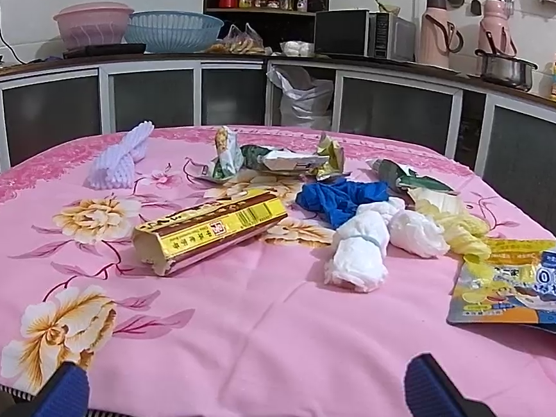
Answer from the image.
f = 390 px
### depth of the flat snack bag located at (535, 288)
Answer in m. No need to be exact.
0.28 m

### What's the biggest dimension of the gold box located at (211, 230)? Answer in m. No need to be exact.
0.13 m

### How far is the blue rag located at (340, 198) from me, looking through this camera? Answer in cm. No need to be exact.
42 cm

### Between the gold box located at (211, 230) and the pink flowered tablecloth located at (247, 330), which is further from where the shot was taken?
the gold box

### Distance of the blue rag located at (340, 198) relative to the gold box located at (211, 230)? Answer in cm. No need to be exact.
18 cm

